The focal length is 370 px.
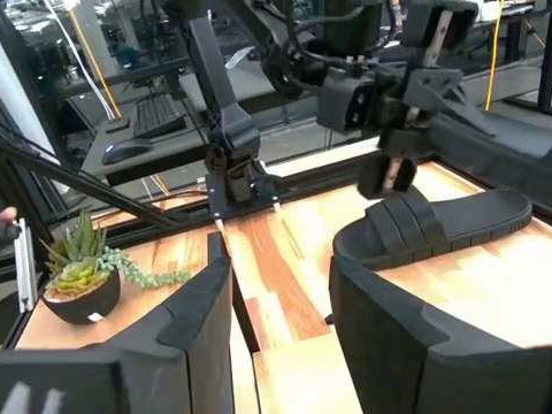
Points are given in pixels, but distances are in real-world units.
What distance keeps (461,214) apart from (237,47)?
40.6cm

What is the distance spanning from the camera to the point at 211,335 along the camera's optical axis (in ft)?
0.236

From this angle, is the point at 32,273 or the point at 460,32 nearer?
the point at 460,32

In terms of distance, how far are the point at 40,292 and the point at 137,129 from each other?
644 mm

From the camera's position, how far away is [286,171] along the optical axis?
0.814 meters

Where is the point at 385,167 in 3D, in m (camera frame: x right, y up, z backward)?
(0.110, 0.040, -0.387)

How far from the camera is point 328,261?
530 millimetres

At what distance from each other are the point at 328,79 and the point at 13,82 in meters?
3.536

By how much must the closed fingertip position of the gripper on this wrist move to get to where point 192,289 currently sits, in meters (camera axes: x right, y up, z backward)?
(-0.021, 0.001, 0.029)

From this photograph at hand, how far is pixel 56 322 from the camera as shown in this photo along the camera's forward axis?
0.512 m

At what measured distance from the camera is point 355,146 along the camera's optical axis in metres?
0.856

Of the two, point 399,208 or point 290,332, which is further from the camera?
point 399,208

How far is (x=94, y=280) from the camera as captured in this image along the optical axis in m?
0.480

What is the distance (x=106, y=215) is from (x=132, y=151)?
0.253 metres

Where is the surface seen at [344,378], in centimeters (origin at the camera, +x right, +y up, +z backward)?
(5.7, -14.4, -31.6)

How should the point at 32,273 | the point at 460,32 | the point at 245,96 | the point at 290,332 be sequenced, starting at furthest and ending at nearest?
the point at 245,96, the point at 32,273, the point at 290,332, the point at 460,32

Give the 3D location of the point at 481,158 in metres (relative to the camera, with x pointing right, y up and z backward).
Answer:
(0.163, 0.039, -0.309)

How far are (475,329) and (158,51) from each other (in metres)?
3.725

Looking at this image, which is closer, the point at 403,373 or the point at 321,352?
the point at 403,373

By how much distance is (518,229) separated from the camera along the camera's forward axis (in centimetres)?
50.2

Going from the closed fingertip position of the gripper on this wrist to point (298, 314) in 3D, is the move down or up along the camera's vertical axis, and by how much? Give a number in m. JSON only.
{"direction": "down", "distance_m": 0.110}

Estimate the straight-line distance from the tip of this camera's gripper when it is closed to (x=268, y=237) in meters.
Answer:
0.504

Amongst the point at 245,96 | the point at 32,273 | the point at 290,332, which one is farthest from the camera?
the point at 245,96

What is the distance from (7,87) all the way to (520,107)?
437.7 centimetres

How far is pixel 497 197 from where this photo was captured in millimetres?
535

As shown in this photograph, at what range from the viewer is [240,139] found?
610 millimetres

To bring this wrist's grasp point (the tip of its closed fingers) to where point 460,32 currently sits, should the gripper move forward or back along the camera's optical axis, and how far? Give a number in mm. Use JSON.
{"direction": "forward", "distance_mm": 216}
